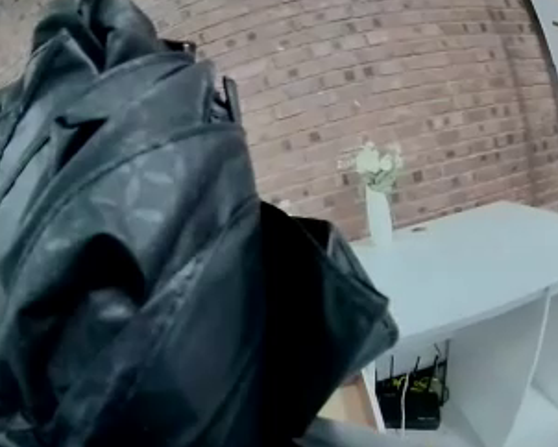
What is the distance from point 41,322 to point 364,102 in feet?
3.819

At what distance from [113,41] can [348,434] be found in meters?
0.139

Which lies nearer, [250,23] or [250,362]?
[250,362]

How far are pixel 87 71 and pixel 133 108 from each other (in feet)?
0.068

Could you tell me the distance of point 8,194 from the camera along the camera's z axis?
0.055m

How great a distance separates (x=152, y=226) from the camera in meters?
0.061

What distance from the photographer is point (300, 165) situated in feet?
3.434

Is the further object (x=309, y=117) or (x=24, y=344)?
(x=309, y=117)

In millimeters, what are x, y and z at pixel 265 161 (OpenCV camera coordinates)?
(-43, -219, 1026)

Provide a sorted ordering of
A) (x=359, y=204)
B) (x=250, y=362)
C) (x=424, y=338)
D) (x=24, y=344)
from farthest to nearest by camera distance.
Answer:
(x=359, y=204), (x=424, y=338), (x=250, y=362), (x=24, y=344)

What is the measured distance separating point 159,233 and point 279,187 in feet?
3.267

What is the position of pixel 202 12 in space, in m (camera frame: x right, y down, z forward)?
(-0.212, -0.779, 0.907)

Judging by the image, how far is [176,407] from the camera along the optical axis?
0.057 meters

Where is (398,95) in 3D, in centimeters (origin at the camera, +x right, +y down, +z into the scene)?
(45.7, -46.8, 106.6)

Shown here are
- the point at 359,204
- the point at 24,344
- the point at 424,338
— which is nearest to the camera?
the point at 24,344

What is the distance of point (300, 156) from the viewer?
3.419 feet

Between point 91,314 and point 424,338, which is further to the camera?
point 424,338

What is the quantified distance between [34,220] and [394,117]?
1.199m

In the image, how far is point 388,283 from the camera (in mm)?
745

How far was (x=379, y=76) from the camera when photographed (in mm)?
1047

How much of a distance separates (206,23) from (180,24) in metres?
0.093

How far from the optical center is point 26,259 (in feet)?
0.163

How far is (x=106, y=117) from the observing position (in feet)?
0.199
